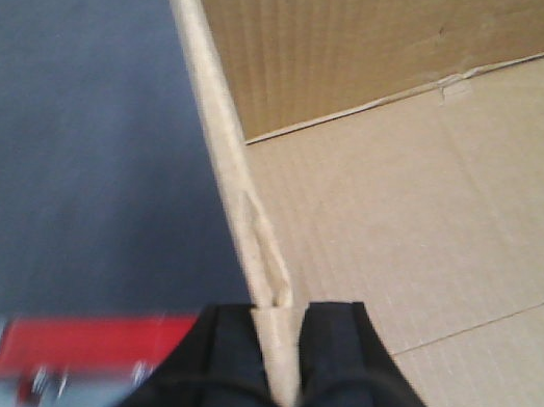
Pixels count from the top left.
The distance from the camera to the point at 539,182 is 12.0 inches.
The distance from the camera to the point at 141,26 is 25.1 inches.
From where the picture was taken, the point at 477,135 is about 12.4 inches away.
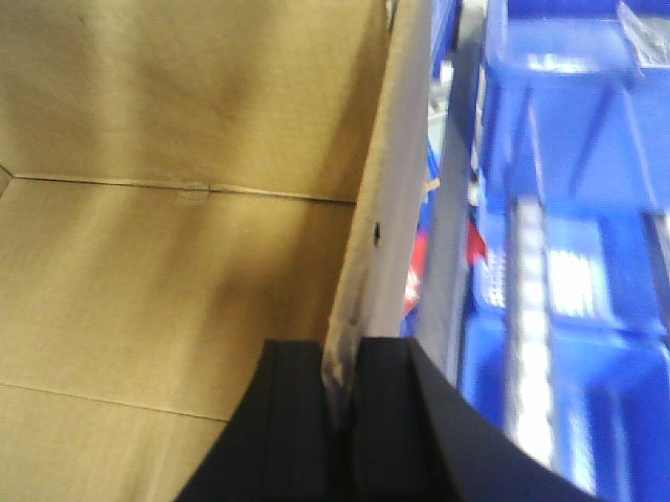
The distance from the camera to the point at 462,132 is 22.5 inches.
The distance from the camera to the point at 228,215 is 13.2 inches.
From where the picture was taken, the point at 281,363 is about 3.9 inches away.
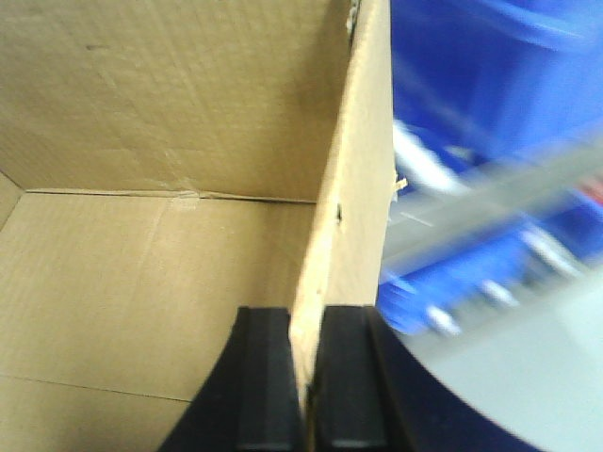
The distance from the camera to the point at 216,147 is 12.4 inches.
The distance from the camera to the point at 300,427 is 2.9 inches.
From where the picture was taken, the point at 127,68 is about 10.4 inches away.
